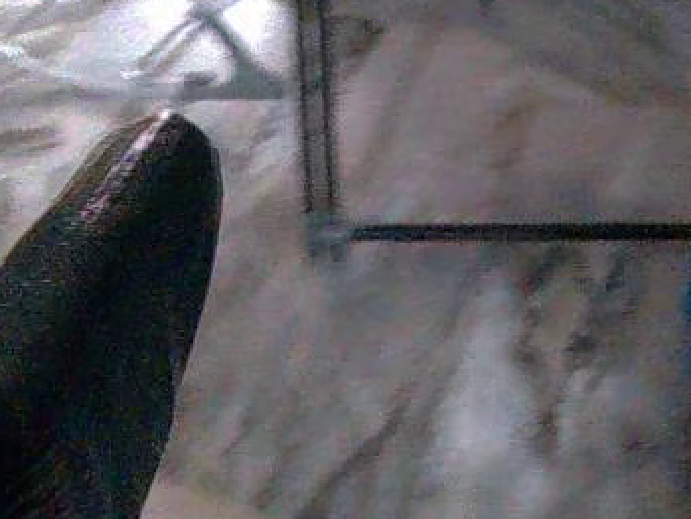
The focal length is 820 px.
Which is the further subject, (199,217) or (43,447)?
(199,217)

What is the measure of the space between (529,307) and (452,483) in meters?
0.229

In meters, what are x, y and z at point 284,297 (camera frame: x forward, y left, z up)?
(0.974, 0.069, -0.042)

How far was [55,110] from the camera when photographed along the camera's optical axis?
1247mm

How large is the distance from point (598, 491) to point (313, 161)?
46.1cm

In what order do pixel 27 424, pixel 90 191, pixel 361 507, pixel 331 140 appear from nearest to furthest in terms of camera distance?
1. pixel 27 424
2. pixel 90 191
3. pixel 361 507
4. pixel 331 140

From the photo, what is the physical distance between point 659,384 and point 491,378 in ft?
0.583

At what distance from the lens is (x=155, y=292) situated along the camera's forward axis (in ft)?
0.262

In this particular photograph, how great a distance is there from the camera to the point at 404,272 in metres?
0.984

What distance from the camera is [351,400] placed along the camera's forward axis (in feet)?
2.886

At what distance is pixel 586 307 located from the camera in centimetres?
93.0

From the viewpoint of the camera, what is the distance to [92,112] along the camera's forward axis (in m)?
1.237

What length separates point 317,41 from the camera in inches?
35.08

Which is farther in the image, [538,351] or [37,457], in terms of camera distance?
[538,351]

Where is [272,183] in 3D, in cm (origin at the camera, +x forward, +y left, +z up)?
(110.3, 9.6, 10.3)

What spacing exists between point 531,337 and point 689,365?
0.171 metres

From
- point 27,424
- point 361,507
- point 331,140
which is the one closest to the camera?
point 27,424

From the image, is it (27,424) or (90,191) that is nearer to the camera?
(27,424)

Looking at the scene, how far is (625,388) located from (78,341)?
34.08 inches

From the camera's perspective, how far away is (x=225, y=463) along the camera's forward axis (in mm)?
849

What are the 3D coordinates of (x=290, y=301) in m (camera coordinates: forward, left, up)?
(0.969, 0.062, -0.047)

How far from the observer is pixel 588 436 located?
2.729ft

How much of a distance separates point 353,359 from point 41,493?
0.852 meters
